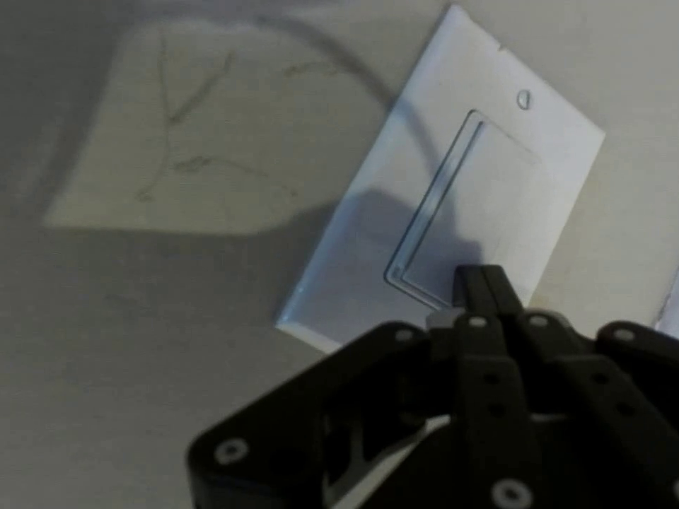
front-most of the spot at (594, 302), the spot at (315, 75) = spot at (315, 75)
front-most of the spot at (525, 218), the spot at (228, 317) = spot at (228, 317)
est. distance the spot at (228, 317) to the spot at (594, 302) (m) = 0.15
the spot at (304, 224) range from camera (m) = 0.17
